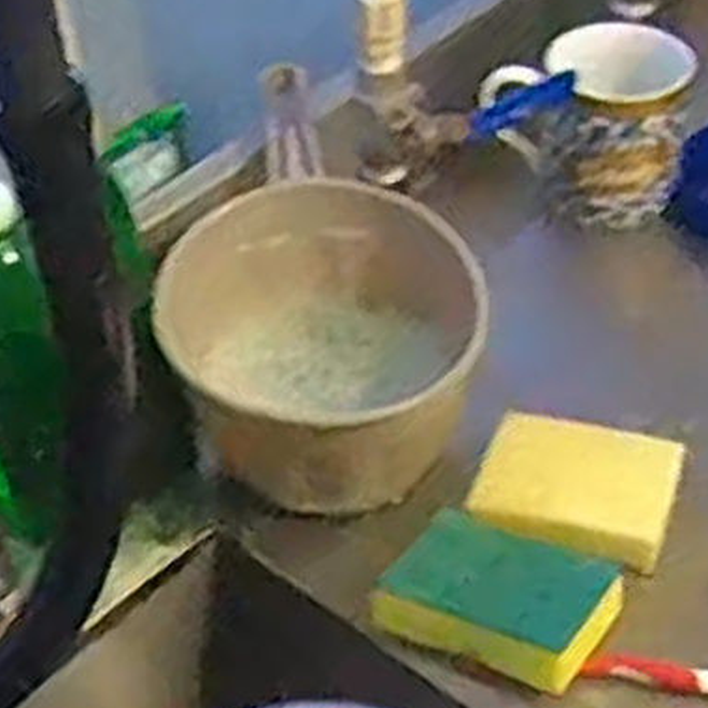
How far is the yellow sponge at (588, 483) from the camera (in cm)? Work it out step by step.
Edges: (483, 452), (671, 516)
Actual size ≈ 10.6 cm
Apparent size = √((671 - 483)² + (516 - 452)²) = 199 px
Focal length ≈ 1410 px
Depth = focal length · actual size / apparent size = 1410 · 10.6 / 199 = 75.1 cm
